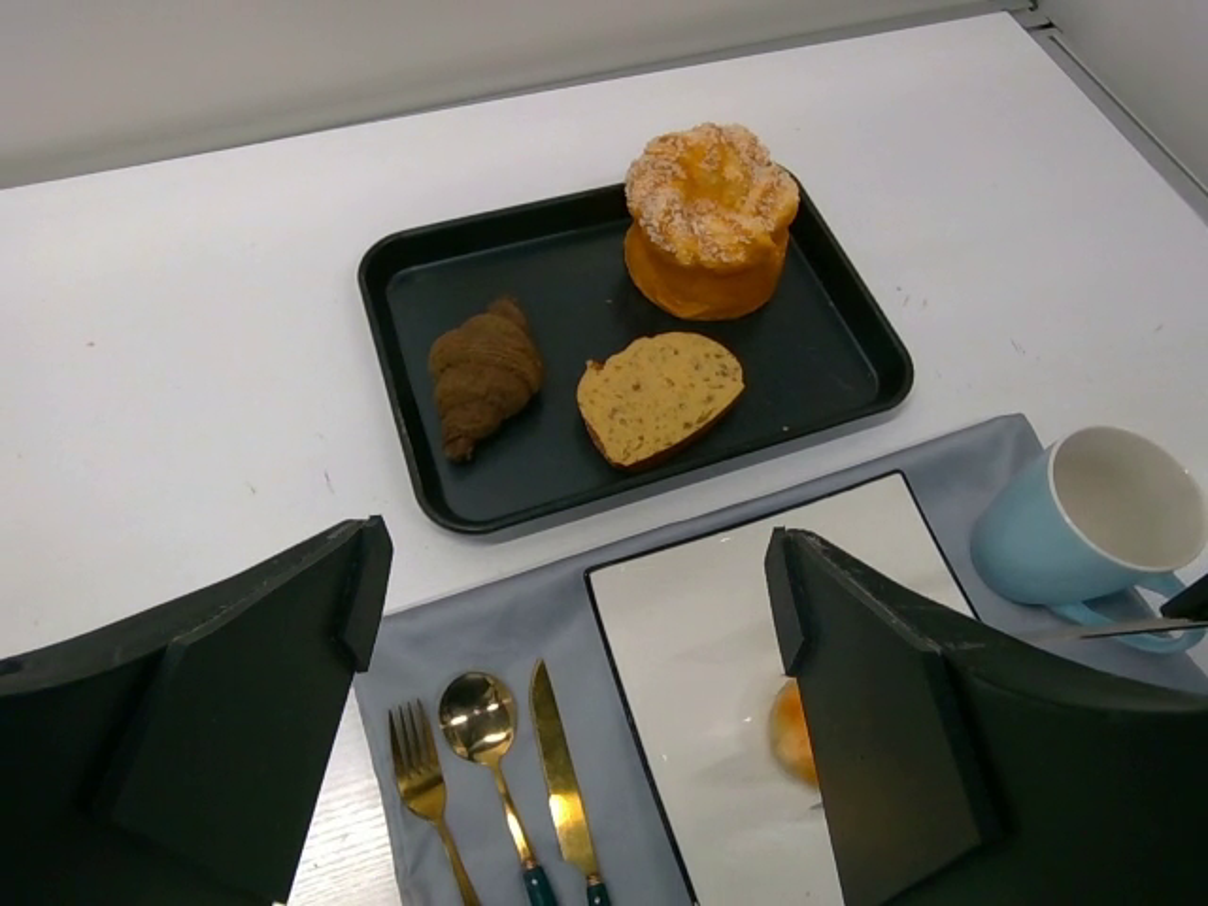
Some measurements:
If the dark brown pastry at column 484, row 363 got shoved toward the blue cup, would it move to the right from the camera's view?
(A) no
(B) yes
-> B
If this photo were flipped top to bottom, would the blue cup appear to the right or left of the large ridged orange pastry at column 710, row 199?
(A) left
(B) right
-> B
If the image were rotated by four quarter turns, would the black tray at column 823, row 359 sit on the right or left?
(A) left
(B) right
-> B
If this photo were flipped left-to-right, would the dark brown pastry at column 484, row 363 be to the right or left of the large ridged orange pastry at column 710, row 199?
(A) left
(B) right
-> B
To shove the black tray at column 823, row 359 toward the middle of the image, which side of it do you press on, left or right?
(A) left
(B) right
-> B
